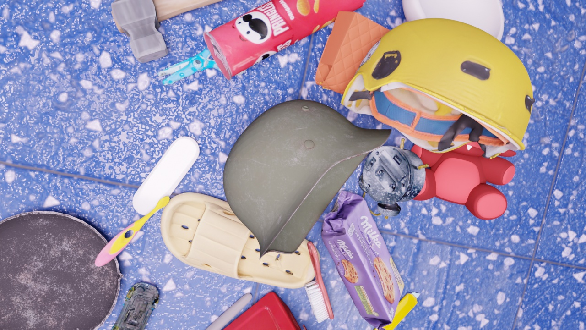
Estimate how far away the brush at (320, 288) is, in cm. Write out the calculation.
Opposite edges: (308, 242), (326, 318)
Physical span parallel to the image plane ≈ 12.2 cm
Span in pixels = √((326 - 308)² + (318 - 242)²) = 78 px
Focal length ≈ 420 px
Depth = focal length × physical span / span in pixels = 420 × 12.2 / 78 = 65.7 cm
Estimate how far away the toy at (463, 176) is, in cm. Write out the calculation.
Opposite edges: (412, 149), (512, 179)
Physical span parallel to the image plane ≈ 16.5 cm
Span in pixels = √((512 - 412)² + (179 - 149)²) = 104 px
Depth = focal length × physical span / span in pixels = 420 × 16.5 / 104 = 66.6 cm
